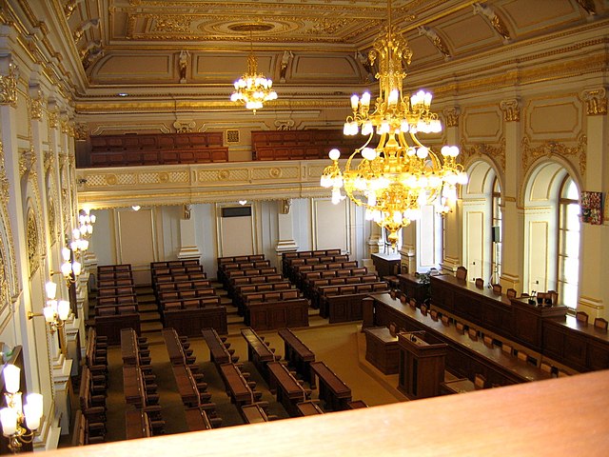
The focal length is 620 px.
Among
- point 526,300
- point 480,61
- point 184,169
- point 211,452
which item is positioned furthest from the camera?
point 184,169

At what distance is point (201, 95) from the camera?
66.5 ft

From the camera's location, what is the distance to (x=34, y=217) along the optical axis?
303 inches

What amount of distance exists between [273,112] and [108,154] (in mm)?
5721

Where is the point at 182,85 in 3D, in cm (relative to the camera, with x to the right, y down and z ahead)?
(-392, -459, 2000)

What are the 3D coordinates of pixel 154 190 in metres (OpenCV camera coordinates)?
(-4.23, -1.06, 17.62)

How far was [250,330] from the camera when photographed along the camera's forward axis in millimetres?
13797

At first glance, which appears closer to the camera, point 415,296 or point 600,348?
point 600,348

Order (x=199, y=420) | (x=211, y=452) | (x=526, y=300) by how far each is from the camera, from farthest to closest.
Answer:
1. (x=526, y=300)
2. (x=199, y=420)
3. (x=211, y=452)

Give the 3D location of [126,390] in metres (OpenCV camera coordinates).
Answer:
(-2.77, 2.52, 9.69)

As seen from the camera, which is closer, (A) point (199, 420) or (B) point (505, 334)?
(A) point (199, 420)

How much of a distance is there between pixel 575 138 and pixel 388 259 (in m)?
8.89

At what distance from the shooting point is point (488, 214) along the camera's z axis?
652 inches

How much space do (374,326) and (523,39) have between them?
7193 millimetres

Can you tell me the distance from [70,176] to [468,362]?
1024 centimetres

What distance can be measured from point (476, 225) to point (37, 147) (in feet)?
37.9

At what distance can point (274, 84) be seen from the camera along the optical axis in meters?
20.7

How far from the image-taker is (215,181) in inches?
714

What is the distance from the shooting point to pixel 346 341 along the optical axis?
1514 cm

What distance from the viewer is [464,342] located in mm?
11289

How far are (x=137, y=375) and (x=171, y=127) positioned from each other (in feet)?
38.4

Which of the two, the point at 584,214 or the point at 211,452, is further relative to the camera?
the point at 584,214

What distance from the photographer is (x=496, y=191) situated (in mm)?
16391
